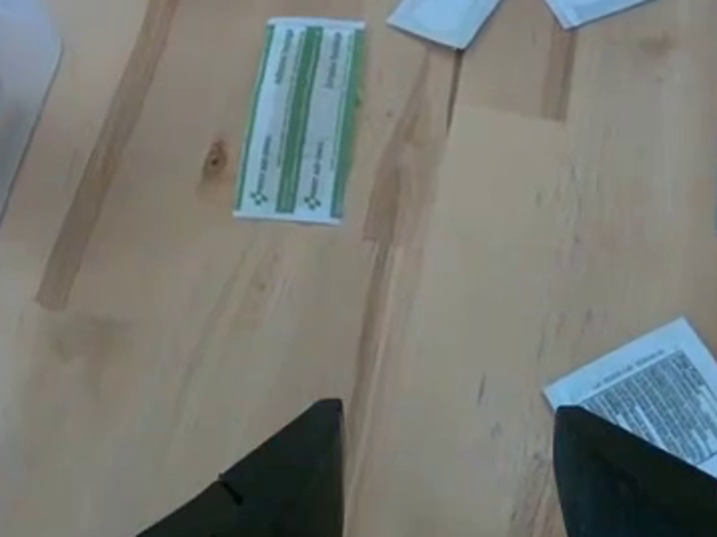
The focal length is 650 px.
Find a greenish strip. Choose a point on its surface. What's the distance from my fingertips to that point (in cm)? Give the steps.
Where the fingertips would meet: pixel (458, 431), depth ~ 11.0 cm
Greenish strip: pixel (301, 89), depth ~ 25.2 cm
Forward = object depth - fingertip depth = 25.2 - 11.0 = 14.2 cm
Right of the fingertips ~ -4.8 cm
Down from the fingertips ~ -10.8 cm
Straight-line distance = sqrt(forward**2 + right**2 + down**2) = sqrt(14.2**2 + (-4.8)**2 + (-10.8)**2) = 18.5 cm
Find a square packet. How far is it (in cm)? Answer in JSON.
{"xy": [663, 393], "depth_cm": 21.3}
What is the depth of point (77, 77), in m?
0.26
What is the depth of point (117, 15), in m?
0.26
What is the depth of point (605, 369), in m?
0.22
